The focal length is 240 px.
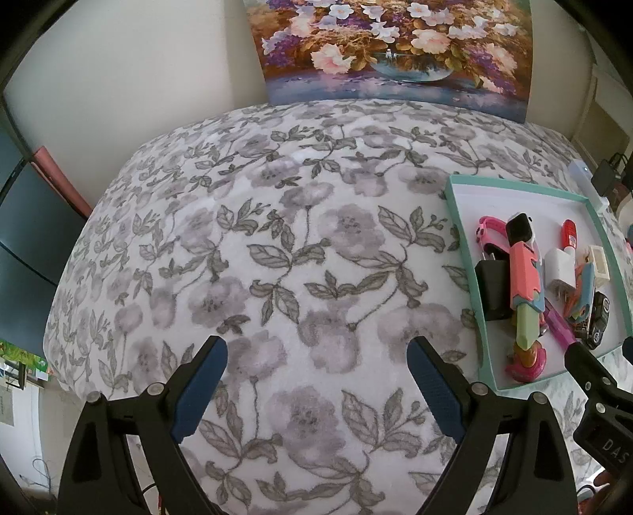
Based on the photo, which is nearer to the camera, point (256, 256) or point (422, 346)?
point (422, 346)

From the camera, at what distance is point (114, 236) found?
1.177 ft

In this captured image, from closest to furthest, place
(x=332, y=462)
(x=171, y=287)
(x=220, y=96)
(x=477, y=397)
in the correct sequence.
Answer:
(x=477, y=397) < (x=332, y=462) < (x=171, y=287) < (x=220, y=96)

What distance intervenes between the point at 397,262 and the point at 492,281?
9.7 centimetres

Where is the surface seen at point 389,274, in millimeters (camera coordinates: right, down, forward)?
(72, 2, 229)

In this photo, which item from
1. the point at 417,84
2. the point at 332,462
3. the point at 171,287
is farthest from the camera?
the point at 417,84

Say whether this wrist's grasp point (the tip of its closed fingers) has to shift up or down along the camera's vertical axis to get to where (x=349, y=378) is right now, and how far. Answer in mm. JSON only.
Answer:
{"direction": "down", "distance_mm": 55}

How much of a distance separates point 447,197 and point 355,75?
0.34 m

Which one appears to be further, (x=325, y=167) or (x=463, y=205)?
(x=325, y=167)

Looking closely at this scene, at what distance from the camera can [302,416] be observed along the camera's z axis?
7.16 inches

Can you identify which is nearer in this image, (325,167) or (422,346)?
(422,346)

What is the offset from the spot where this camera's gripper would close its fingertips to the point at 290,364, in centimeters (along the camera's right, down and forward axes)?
(-2.2, 4.8, 7.5)

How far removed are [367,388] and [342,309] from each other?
75 millimetres

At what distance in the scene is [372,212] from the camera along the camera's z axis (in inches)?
10.46

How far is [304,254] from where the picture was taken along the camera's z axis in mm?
256

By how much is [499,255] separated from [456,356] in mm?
113

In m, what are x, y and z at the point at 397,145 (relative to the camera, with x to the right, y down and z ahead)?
(0.123, -0.189, 0.314)

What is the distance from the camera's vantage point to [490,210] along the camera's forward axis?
23.4 cm

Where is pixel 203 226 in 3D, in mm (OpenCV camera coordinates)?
(-153, -63, 306)

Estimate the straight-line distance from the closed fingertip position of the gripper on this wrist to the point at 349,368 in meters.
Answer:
0.09

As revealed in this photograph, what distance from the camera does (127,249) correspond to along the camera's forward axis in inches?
12.90

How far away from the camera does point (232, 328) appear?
23.1 cm

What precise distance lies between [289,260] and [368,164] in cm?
17.3

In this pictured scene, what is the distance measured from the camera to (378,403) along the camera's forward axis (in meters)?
0.18

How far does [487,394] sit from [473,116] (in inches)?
20.56

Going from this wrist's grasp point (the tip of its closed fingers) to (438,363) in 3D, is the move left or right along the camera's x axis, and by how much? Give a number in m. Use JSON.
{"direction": "right", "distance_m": 0.049}

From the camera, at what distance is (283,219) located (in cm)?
28.4
